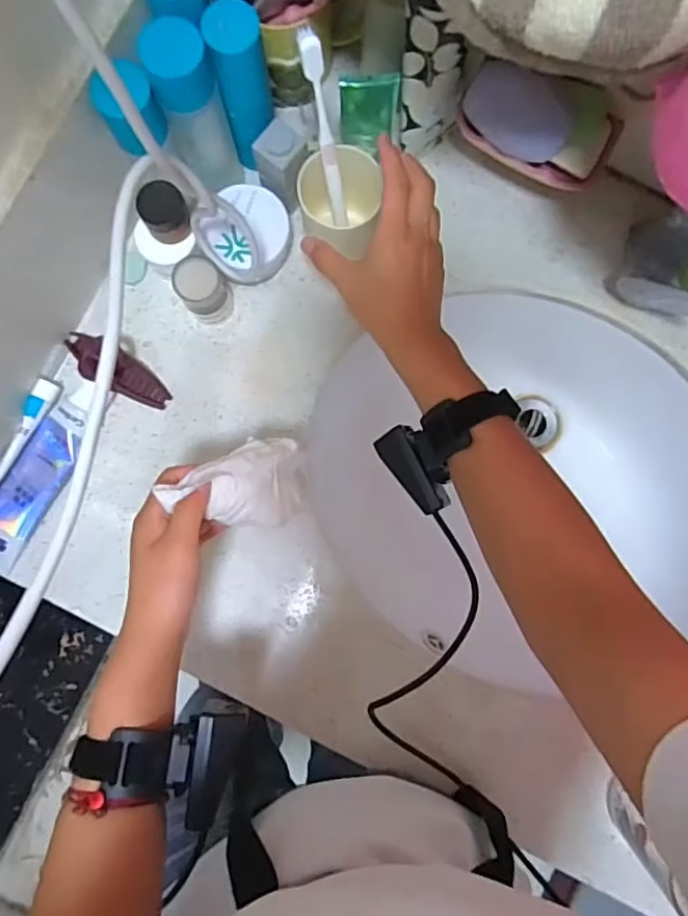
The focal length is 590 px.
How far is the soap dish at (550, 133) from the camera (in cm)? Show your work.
Opposite edges: (460, 105), (614, 148)
Actual span: about 12.5 cm
Span in pixels = sqrt((614 - 460)^2 + (148 - 105)^2) = 160 px
Depth = focal length * actual span / span in pixels = 590 * 12.5 / 160 = 46.1 cm
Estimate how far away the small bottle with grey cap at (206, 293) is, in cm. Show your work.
Opposite edges: (181, 260), (227, 319)
Actual span: about 6.3 cm
Span in pixels = sqrt((227 - 181)^2 + (319 - 260)^2) = 75 px
Depth = focal length * actual span / span in pixels = 590 * 6.3 / 75 = 49.6 cm
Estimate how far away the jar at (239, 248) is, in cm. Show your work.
Opposite edges: (244, 183), (244, 285)
Actual span: about 8.9 cm
Span in pixels = 285 - 183 = 102 px
Depth = focal length * actual span / span in pixels = 590 * 8.9 / 102 = 51.5 cm
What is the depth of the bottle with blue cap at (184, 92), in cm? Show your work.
Opposite edges: (159, 16), (219, 191)
Actual span: about 14.0 cm
Span in pixels = sqrt((219 - 159)^2 + (191 - 16)^2) = 185 px
Depth = focal length * actual span / span in pixels = 590 * 14.0 / 185 = 44.6 cm
